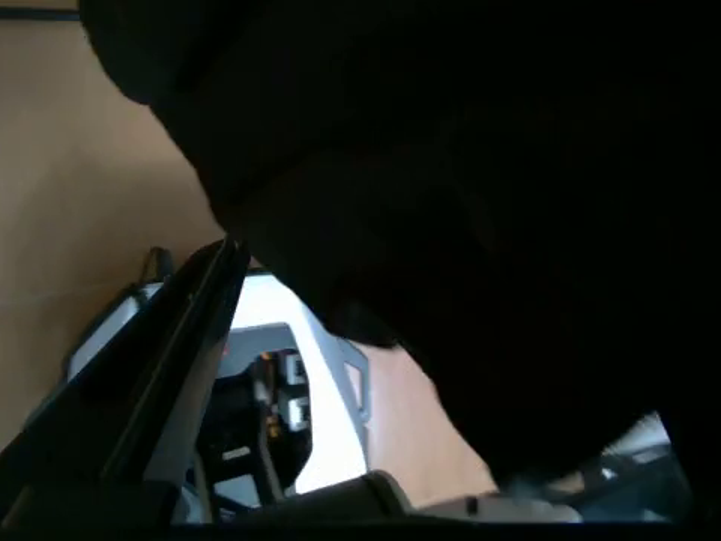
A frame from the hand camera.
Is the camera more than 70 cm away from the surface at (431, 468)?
yes
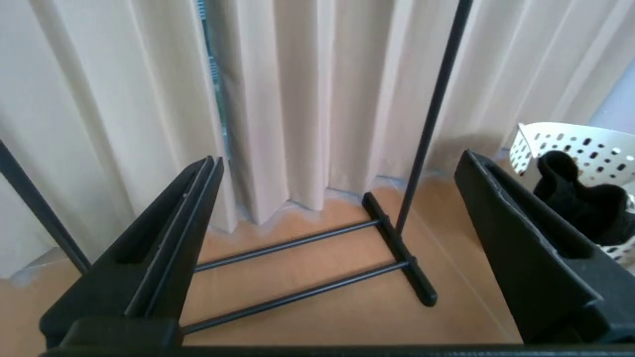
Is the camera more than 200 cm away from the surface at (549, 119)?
no
